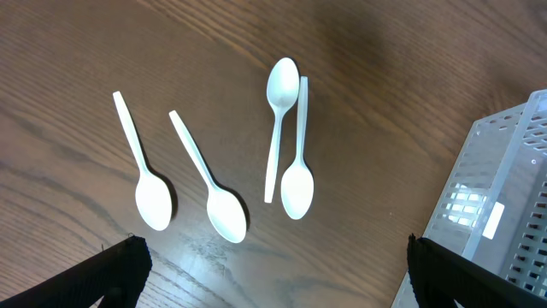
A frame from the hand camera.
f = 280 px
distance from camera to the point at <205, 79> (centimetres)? About 33.1 centimetres
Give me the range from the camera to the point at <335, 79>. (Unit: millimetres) About 341 millimetres
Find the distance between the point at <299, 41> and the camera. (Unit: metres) About 0.342 metres
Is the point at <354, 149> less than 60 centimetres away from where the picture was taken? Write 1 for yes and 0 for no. 1
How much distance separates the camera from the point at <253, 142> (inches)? About 12.9 inches
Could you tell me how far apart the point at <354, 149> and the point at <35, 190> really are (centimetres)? About 37.0 centimetres
